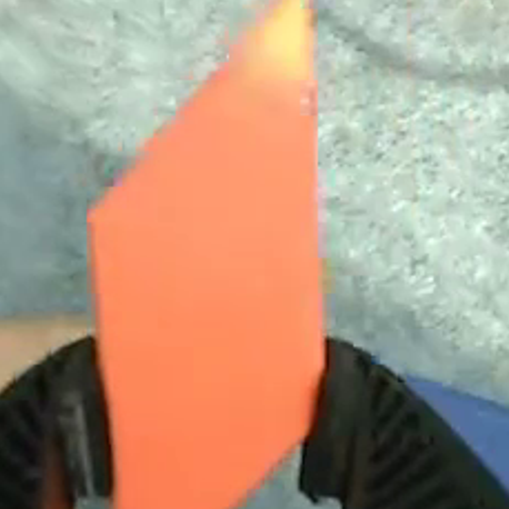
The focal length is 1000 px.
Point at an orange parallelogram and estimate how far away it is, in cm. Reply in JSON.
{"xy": [207, 298], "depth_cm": 11.4}
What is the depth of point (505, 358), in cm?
20.2
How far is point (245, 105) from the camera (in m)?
0.113
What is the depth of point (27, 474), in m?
0.100
